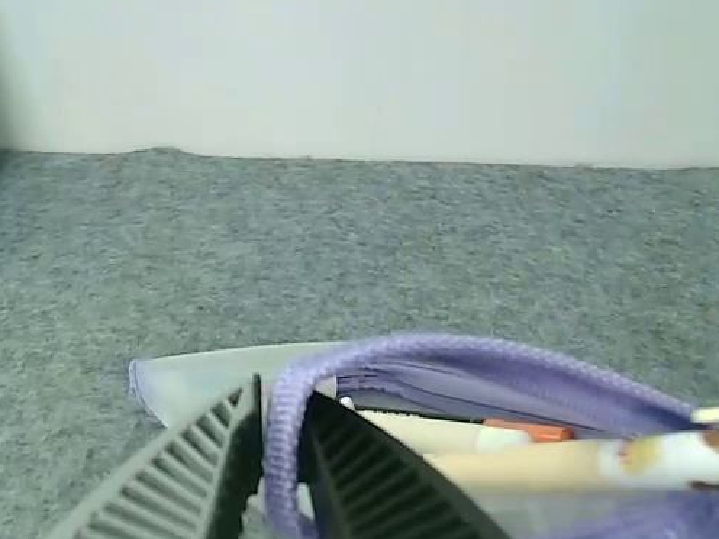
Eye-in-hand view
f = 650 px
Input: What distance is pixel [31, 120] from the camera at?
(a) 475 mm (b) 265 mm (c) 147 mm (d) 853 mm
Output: a
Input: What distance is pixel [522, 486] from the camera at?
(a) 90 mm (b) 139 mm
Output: b
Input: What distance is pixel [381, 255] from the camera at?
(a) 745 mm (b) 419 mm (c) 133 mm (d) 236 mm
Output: b
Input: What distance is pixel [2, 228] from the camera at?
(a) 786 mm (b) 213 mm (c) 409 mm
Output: c
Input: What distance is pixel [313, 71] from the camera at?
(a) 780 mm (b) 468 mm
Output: b
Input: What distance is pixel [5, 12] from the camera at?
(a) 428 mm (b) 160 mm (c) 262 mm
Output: a
